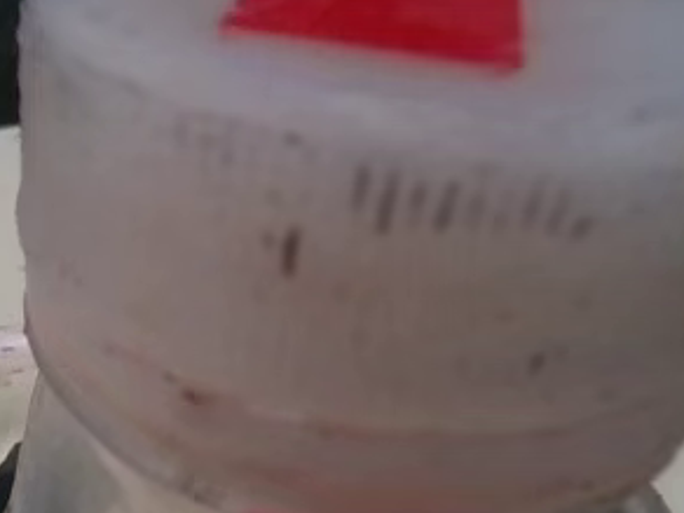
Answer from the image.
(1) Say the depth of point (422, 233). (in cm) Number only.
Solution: 6.3
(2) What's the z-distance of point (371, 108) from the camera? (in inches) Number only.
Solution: 2.4
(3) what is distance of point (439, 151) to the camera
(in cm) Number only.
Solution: 6.1
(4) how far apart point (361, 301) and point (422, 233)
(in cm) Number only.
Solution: 0.6
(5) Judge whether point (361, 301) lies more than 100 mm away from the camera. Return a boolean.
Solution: False
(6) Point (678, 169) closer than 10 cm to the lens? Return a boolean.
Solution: True
